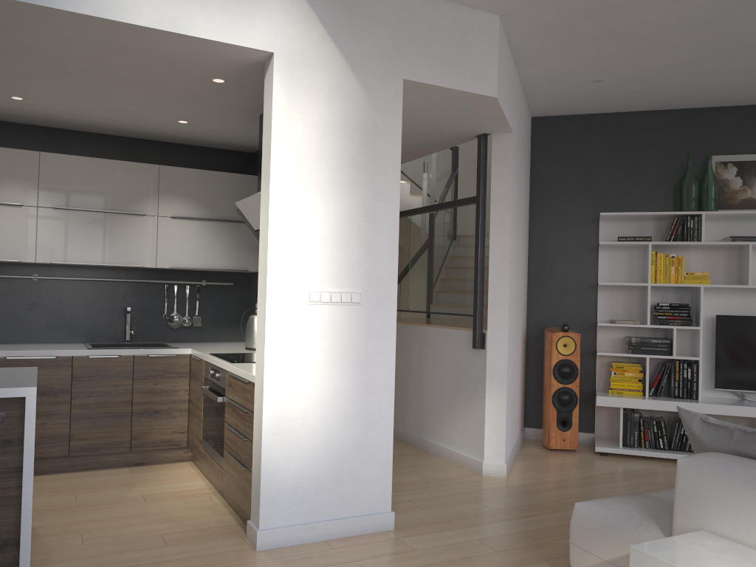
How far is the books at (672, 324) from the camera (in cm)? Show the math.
Edge pixels: (656, 323), (692, 324)
Physical size ~ 30.5 cm
Size in the image = sqrt((692 - 656)**2 + (324 - 323)**2) = 36 px
Focal length ~ 650 px
Depth = focal length * physical size / size in the image = 650 * 30.5 / 36 = 550.7 cm
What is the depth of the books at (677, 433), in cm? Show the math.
Edge pixels: (680, 419), (673, 450)
Physical size ~ 26.5 cm
Size in the image = sqrt((680 - 673)**2 + (450 - 419)**2) = 32 px
Depth = focal length * physical size / size in the image = 650 * 26.5 / 32 = 538.3 cm
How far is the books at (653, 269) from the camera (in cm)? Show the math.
Edge pixels: (654, 251), (652, 283)
Physical size ~ 27.2 cm
Size in the image = sqrt((654 - 652)**2 + (283 - 251)**2) = 32 px
Depth = focal length * physical size / size in the image = 650 * 27.2 / 32 = 552.5 cm
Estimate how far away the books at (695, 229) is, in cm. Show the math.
Edge pixels: (695, 215), (695, 241)
Physical size ~ 21.8 cm
Size in the image = 241 - 215 = 26 px
Depth = focal length * physical size / size in the image = 650 * 21.8 / 26 = 545.0 cm
